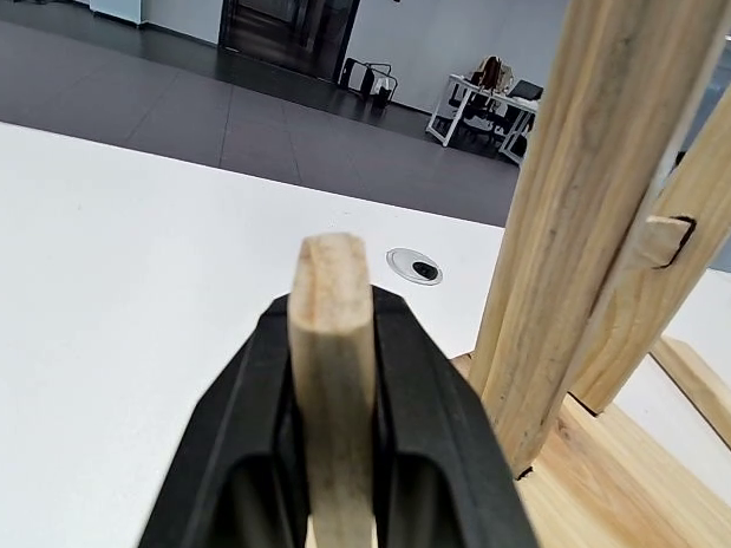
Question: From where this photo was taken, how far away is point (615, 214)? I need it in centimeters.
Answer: 11.5cm

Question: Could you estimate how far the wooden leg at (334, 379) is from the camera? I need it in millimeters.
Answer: 60mm

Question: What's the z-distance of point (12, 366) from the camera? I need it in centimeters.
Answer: 17.1cm

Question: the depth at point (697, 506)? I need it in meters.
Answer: 0.210m

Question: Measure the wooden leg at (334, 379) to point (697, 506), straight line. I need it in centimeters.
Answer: 28.7cm

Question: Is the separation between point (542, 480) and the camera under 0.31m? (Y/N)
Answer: Y

